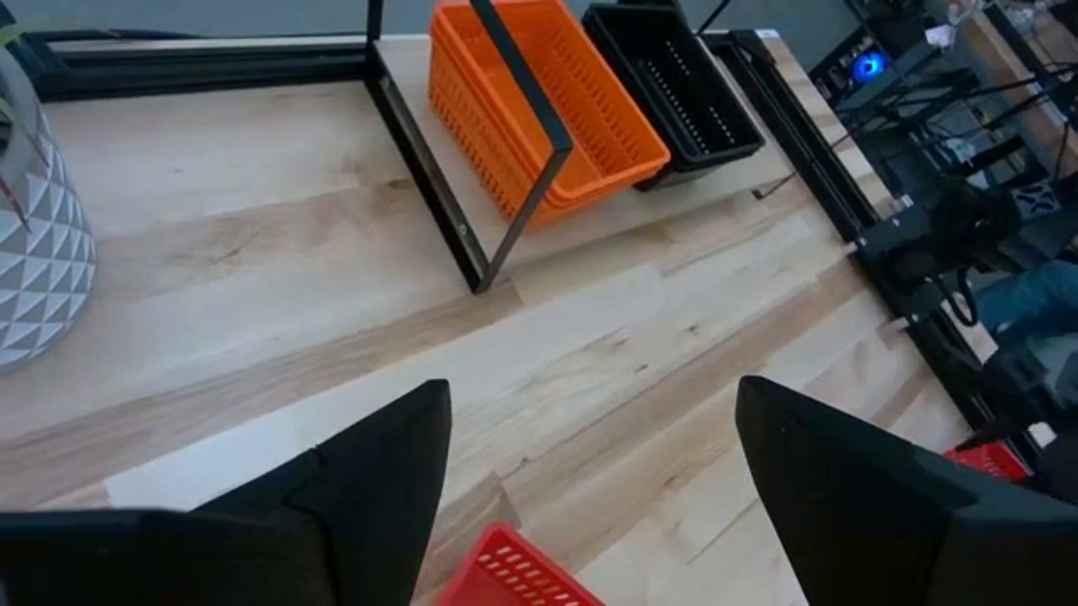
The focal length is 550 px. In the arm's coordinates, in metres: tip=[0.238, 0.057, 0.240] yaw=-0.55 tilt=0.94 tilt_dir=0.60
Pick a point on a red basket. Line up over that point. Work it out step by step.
Red basket: at (507, 574)
Going straight down, the gripper lands at: (345, 524)
Offset right in the picture ≈ 0.091 m
Offset up in the picture ≈ -0.025 m
Picture right, in the arm's axes = (cos(yaw), sin(yaw)) = (cos(-0.55), sin(-0.55)) = (0.853, -0.523)
Picture up, in the arm's axes = (-sin(yaw), cos(yaw)) = (0.523, 0.853)
Move = offset right × picture right + offset up × picture up = 0.091 × (0.853, -0.523) + (-0.025) × (0.523, 0.853) = (0.065, -0.069) m
New position = tip + move = (0.238, 0.057) + (0.065, -0.069) = (0.303, -0.012) m
Length of the move = √(0.065² + (-0.069)²) = 0.095 m
Lined up already (within 0.02 m)? 0.095 ≥ 0.02, so no
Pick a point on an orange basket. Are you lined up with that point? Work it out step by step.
Orange basket: at (619, 154)
Going straight down, the gripper lands at: (345, 524)
Offset right in the picture ≈ 0.138 m
Offset up in the picture ≈ 0.256 m
Picture right, in the arm's axes = (cos(yaw), sin(yaw)) = (cos(-0.55), sin(-0.55)) = (0.853, -0.523)
Picture up, in the arm's axes = (-sin(yaw), cos(yaw)) = (0.523, 0.853)
Move = offset right × picture right + offset up × picture up = 0.138 × (0.853, -0.523) + 0.256 × (0.523, 0.853) = (0.252, 0.146) m
New position = tip + move = (0.238, 0.057) + (0.252, 0.146) = (0.490, 0.203) m
Length of the move = √(0.252² + 0.146²) = 0.291 m
Lined up (within 0.02 m)? 0.291 ≥ 0.02, so no
